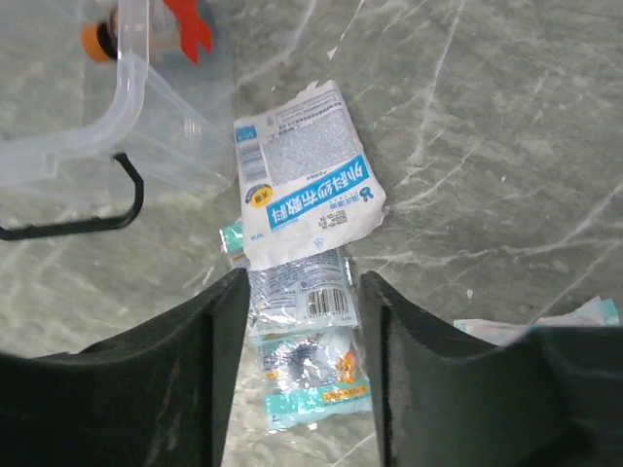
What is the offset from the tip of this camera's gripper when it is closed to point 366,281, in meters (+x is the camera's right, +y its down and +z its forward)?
(0.019, 0.000, -0.022)

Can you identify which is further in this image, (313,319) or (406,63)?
(406,63)

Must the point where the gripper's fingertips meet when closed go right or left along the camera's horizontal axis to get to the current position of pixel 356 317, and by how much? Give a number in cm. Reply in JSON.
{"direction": "right", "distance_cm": 2.6}

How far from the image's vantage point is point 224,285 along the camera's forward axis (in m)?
0.12

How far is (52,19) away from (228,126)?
228 mm

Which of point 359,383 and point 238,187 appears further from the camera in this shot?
point 238,187

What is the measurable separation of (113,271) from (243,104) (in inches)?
6.56

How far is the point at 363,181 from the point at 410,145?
0.05m

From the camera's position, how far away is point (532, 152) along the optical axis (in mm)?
237

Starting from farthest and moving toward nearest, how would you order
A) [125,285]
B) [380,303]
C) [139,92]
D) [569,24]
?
[125,285] > [569,24] > [139,92] > [380,303]

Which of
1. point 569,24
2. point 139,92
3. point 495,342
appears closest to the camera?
point 139,92

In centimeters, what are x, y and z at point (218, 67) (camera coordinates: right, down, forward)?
(-8.0, -13.0, 30.3)

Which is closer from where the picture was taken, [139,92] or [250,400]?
[139,92]

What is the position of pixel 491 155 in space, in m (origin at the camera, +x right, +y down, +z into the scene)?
(0.110, -0.048, 0.243)

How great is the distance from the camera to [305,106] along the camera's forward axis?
26.2 centimetres

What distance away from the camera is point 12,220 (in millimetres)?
335

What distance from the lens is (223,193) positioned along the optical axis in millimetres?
286

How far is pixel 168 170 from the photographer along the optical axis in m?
0.24

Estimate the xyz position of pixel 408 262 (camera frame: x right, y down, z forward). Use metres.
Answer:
(0.058, 0.020, 0.247)

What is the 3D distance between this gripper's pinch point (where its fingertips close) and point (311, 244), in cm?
9.3

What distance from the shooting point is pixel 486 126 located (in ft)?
0.81

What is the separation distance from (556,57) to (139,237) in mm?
320

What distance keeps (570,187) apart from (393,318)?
7.79 inches

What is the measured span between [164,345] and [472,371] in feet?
0.19

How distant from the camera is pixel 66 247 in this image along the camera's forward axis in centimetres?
31.6

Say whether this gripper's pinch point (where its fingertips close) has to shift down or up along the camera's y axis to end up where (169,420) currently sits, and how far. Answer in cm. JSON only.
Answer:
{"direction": "down", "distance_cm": 1.9}

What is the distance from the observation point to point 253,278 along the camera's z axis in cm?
24.6
